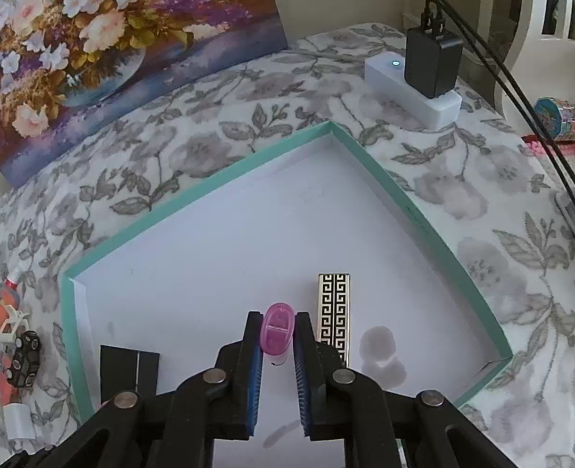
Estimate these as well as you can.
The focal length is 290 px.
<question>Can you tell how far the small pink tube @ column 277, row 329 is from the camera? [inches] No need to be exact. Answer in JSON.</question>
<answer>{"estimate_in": 4}</answer>
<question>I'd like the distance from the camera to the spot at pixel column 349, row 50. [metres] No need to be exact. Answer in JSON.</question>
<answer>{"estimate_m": 0.35}</answer>
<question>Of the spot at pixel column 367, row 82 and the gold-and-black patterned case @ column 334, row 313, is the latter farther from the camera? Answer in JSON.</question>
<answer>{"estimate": false}</answer>
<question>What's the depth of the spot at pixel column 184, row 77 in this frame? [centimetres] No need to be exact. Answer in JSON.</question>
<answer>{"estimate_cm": 37}</answer>
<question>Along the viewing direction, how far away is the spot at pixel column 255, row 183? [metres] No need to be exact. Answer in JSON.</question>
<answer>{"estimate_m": 0.25}</answer>
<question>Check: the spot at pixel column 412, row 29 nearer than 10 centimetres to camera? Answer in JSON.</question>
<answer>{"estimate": false}</answer>
